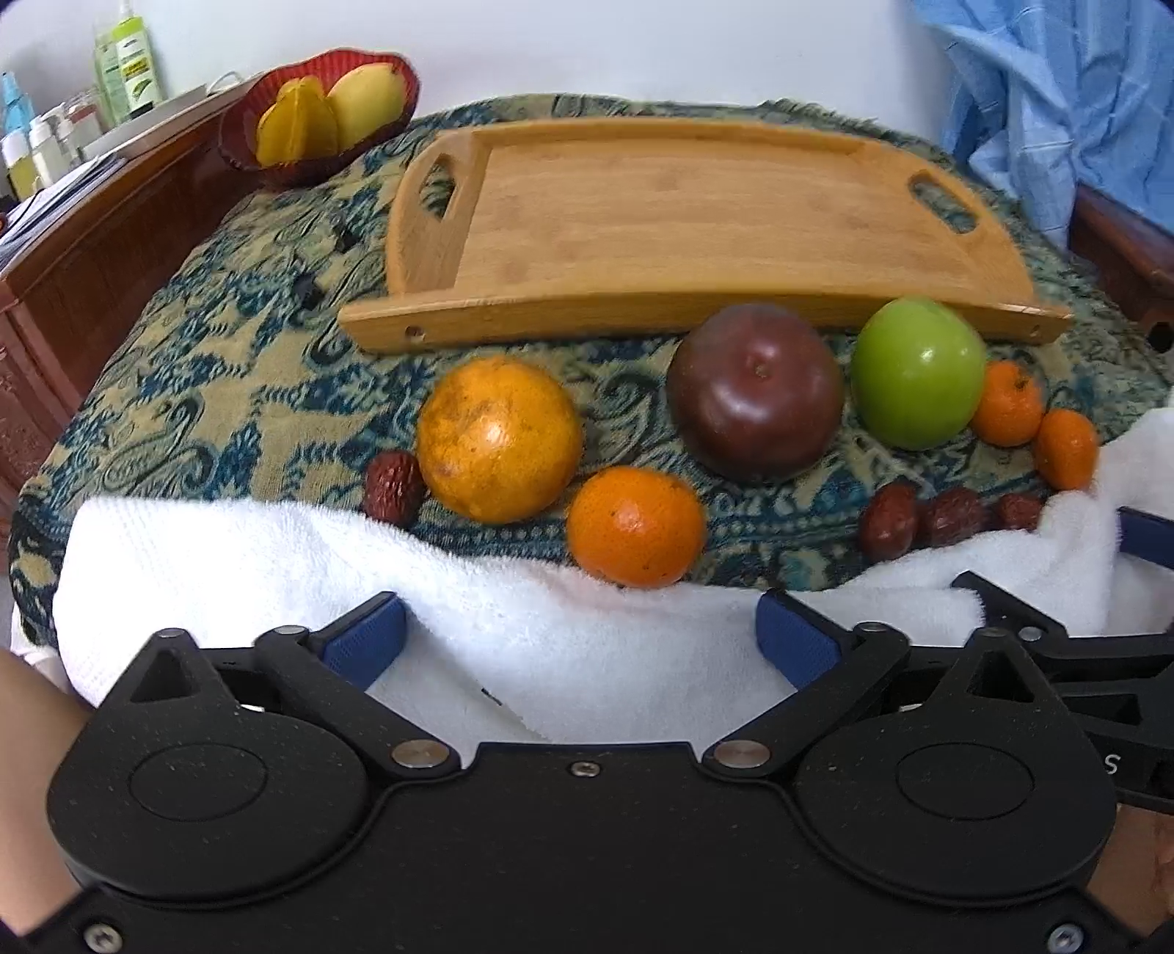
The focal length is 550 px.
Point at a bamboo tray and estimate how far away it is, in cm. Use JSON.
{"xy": [572, 227], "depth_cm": 27.8}
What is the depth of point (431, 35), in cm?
53.4
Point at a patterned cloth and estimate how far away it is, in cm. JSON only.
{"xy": [234, 389], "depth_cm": 23.0}
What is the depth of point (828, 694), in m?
0.071
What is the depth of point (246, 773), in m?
0.048
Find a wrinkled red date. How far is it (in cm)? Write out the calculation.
Position in the image: (393, 488)
Opposite edges: (365, 477), (425, 496)
Size in pixels = √((425 - 365)² + (496 - 477)²) = 63 px
Real size ≈ 2.2 cm
Distance = focal length × real size / size in pixels = 550 × 2.2 / 63 = 19.2 cm
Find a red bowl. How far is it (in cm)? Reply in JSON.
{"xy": [238, 120], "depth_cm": 40.8}
